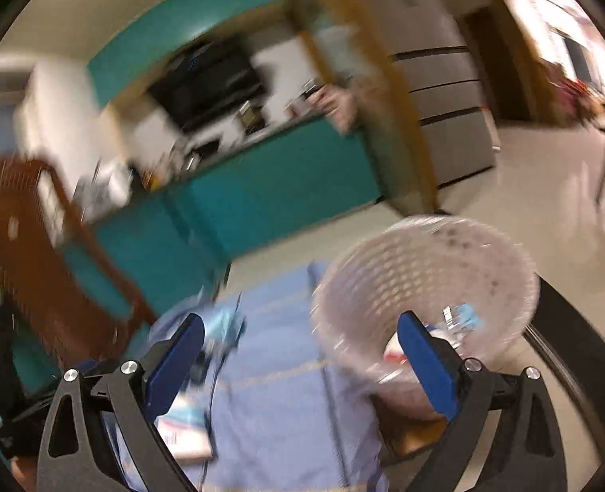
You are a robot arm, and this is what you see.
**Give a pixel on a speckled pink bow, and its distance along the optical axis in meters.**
I don't see the speckled pink bow anywhere in the frame.

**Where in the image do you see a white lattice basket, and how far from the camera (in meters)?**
426,267, 0.38 m

